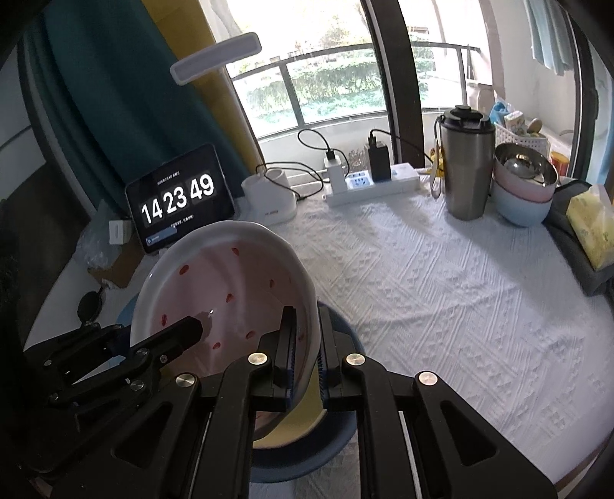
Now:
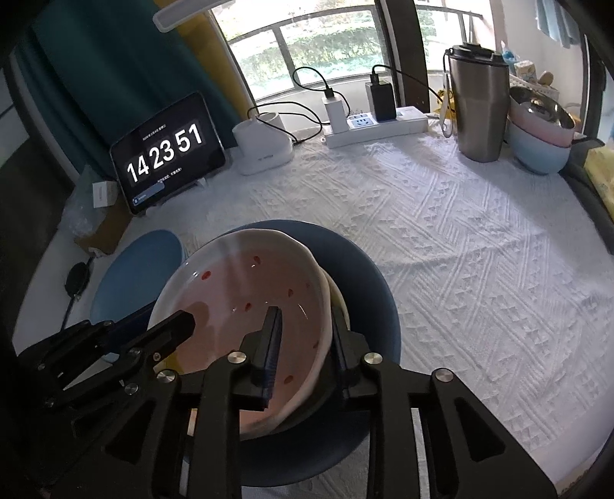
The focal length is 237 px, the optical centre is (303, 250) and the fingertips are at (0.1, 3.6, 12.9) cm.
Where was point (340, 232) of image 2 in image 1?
[335, 291]
